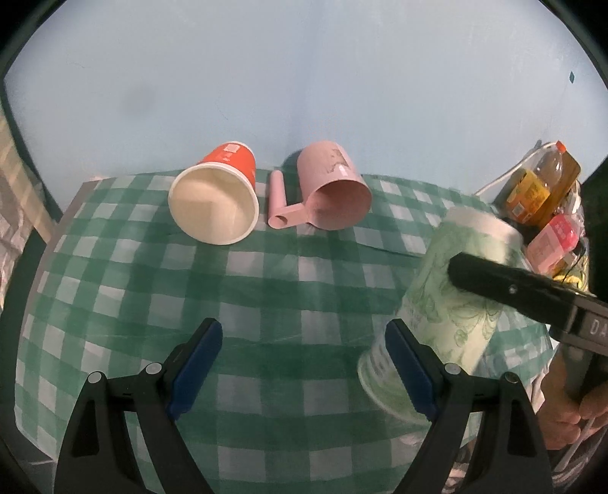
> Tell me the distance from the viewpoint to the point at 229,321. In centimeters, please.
Estimated at 18.7 centimeters.
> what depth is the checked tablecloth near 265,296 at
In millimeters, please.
Approximately 207 millimeters.
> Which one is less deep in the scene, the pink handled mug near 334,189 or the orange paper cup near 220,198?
The nearer one is the orange paper cup.
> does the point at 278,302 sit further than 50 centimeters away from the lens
Nope
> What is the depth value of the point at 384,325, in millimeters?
Its depth is about 211 millimeters.
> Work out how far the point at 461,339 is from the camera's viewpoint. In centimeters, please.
9.9 centimeters.
